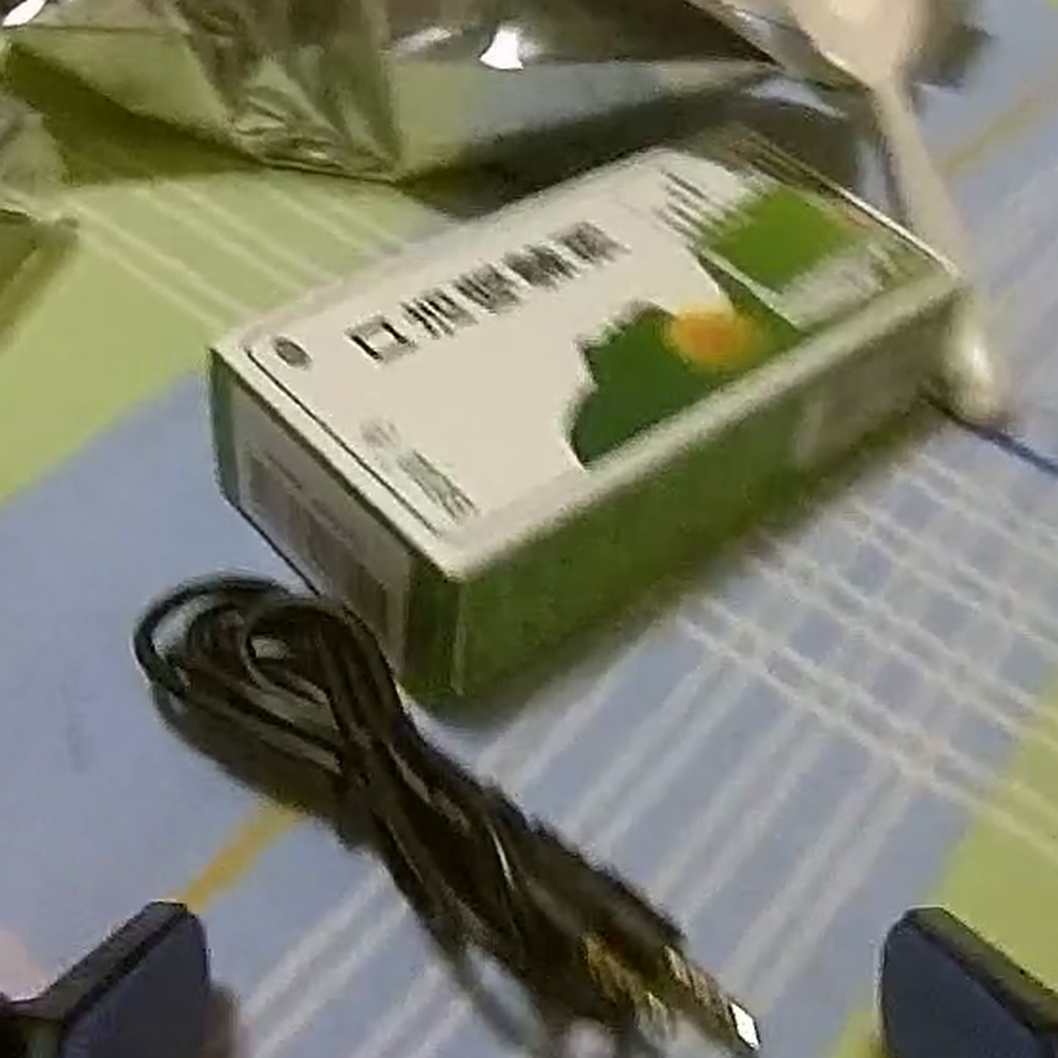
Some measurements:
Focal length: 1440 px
Give me the width of the cardboard box at (508, 428), please. 0.06 m.
The cardboard box at (508, 428) is how far from the camera? 0.19 m.
